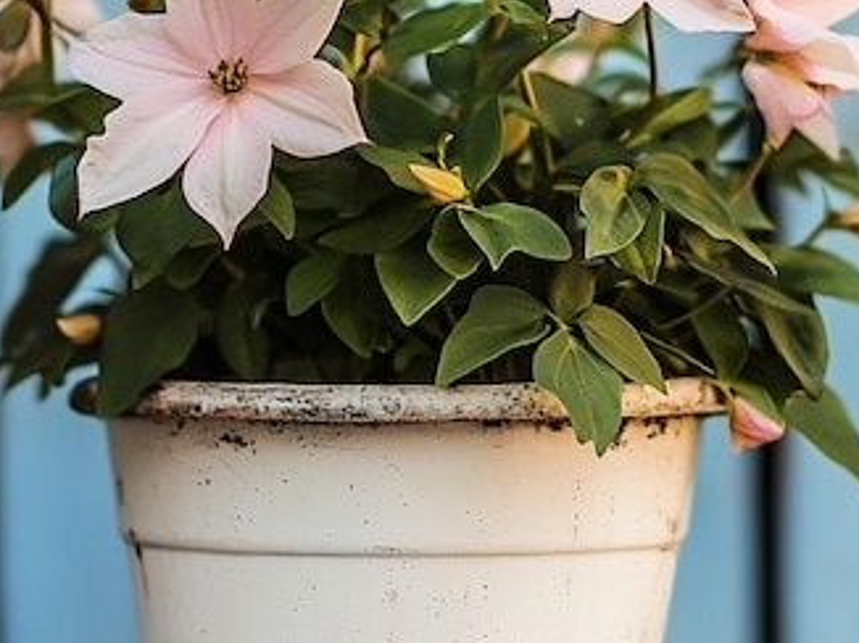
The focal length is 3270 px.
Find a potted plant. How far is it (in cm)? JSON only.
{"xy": [409, 312], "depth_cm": 86.8}
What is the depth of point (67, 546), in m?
1.190
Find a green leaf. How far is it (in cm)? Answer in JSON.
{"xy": [694, 201], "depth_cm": 88.7}
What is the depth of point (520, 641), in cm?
89.8
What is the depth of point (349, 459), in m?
0.891
